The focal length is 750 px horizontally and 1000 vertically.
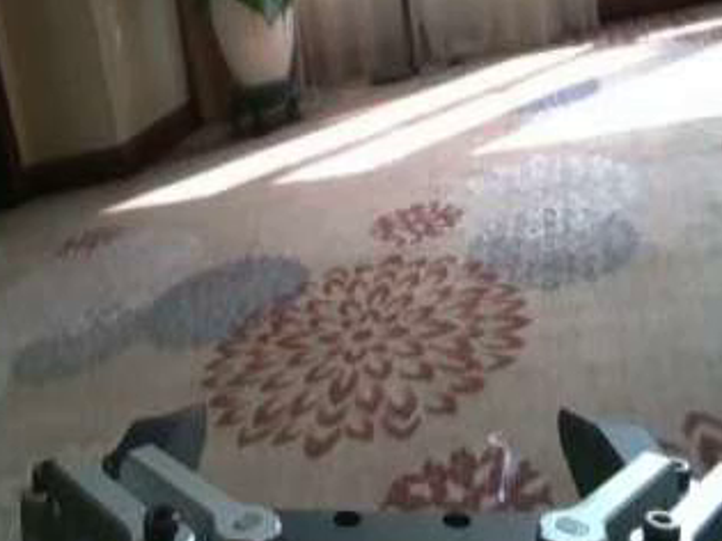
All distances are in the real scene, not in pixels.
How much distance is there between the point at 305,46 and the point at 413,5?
518mm

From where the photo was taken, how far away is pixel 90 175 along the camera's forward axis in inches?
105.70

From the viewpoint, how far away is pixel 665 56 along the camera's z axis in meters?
2.435

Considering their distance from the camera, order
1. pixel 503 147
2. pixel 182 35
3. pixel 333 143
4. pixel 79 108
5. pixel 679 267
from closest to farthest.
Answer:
1. pixel 679 267
2. pixel 503 147
3. pixel 333 143
4. pixel 79 108
5. pixel 182 35

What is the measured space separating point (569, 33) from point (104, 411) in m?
2.410

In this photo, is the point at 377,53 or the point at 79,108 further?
the point at 377,53

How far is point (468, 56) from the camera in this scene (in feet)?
10.313

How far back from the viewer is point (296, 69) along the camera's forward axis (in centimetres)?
314.3

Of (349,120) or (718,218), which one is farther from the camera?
(349,120)

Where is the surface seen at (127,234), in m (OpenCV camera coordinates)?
(-0.661, -0.080, 2.090)

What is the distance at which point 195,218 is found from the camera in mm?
2062

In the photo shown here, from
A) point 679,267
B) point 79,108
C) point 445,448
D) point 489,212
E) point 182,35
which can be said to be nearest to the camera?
point 445,448

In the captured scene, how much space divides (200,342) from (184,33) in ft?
6.402

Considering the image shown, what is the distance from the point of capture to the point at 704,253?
50.83 inches

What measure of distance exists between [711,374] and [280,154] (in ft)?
5.379

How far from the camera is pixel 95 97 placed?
2628 mm

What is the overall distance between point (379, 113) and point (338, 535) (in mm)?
2537

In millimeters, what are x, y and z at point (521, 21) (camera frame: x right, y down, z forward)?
(667, -784, 3057)

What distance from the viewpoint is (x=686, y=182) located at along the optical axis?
1.566 m

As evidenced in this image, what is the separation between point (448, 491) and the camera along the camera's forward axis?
94.4cm

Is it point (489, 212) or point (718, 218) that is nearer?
point (718, 218)

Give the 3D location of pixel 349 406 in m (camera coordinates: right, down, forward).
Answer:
(-0.018, 0.150, 1.141)

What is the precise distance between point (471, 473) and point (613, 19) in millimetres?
2548
